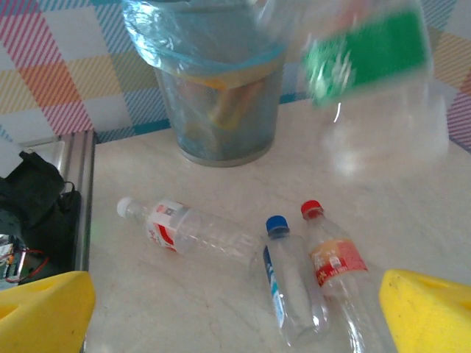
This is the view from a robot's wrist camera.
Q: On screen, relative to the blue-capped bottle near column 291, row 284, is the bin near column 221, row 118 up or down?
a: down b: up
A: b
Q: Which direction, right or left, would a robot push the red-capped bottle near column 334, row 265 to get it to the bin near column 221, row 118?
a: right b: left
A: b
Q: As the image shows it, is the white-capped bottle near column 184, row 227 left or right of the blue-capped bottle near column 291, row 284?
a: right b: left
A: b
